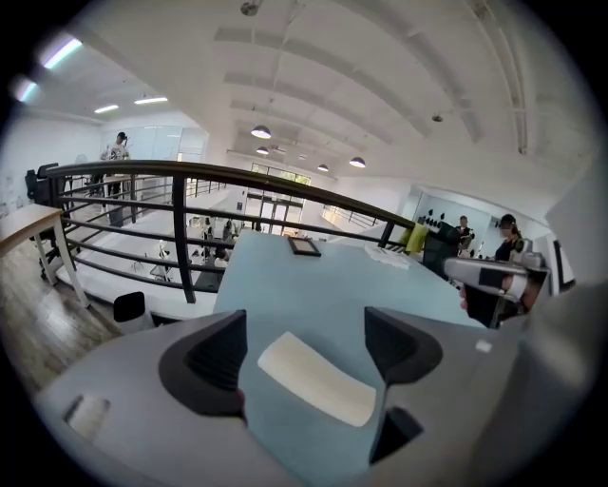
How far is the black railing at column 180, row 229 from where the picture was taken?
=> 24.3 inches
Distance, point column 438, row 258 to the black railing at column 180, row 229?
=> 79.4 inches
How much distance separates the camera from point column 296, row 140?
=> 203.3 inches
